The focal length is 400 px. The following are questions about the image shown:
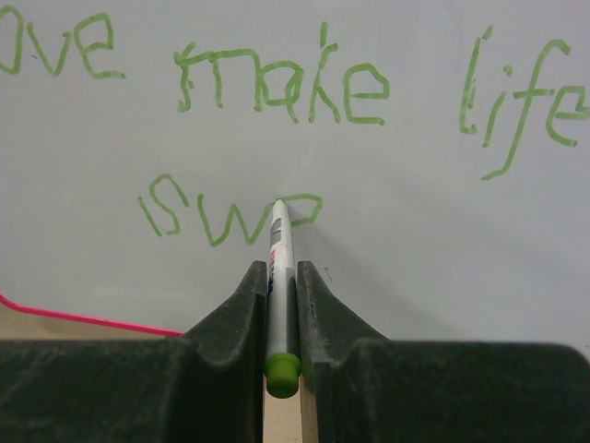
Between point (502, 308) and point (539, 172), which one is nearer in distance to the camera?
point (539, 172)

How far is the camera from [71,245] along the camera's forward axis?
245 millimetres

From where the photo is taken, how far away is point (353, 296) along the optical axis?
9.47 inches

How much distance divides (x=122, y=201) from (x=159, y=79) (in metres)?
0.074

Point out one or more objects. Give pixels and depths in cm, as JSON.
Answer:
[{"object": "white marker", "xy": [278, 244], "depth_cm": 16.0}]

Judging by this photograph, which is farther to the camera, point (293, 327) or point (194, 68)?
point (194, 68)

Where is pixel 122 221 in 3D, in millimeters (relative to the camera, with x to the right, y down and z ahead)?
(-102, 0, 235)

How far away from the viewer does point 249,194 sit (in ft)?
0.723

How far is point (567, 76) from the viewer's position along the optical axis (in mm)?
180

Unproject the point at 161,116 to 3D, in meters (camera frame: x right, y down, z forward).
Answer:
(-0.069, -0.054, 0.207)

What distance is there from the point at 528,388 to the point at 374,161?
0.180m

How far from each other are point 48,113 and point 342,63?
0.157 m

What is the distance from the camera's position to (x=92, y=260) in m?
0.248

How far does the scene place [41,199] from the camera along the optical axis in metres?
0.234

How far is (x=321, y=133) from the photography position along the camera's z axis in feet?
0.664

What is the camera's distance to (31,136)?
0.218 m

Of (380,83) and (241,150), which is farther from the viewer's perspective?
(241,150)

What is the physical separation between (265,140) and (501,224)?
0.132 meters
